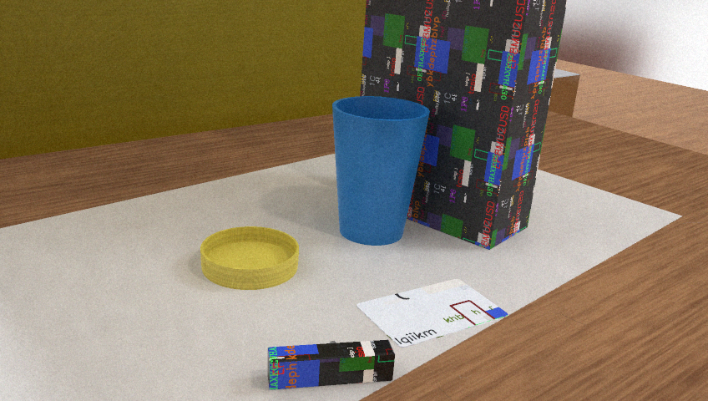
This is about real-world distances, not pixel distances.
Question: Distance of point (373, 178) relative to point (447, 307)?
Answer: 11.3 cm

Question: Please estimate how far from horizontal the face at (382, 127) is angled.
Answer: 84 degrees

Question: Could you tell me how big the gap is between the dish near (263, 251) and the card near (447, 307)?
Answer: 5.5 cm

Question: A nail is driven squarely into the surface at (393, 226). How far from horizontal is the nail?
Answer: 6 degrees

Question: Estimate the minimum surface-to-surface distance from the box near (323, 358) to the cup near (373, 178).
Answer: 15.3 cm

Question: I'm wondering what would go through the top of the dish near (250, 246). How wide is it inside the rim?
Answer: 6.5 cm

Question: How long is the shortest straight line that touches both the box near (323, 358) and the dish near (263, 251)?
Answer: 9.2 cm

